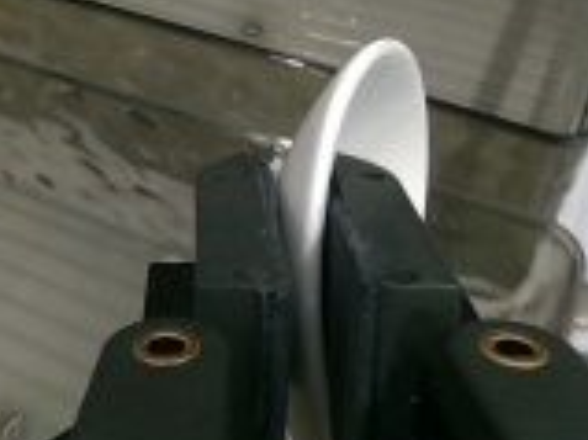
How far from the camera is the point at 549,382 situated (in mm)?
69

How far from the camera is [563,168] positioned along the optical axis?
0.200m

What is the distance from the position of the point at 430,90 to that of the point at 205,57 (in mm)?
111

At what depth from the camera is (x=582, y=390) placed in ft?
0.225

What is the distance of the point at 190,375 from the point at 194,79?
172 millimetres

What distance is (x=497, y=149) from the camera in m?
0.203

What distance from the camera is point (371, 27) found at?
323 millimetres

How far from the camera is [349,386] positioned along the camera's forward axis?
84mm

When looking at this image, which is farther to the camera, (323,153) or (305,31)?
(305,31)

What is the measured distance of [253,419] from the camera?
0.083m

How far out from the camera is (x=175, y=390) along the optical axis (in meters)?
0.068

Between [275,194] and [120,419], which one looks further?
[275,194]

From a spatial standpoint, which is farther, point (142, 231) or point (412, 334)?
point (142, 231)

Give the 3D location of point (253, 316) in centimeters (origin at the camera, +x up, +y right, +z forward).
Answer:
(-0.9, -0.4, 8.0)

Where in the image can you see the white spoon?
[371,123]

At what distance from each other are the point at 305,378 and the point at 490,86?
0.232 m

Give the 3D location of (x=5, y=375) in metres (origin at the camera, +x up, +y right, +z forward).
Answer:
(-0.048, -0.090, 0.246)

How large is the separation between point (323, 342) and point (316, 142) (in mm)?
33
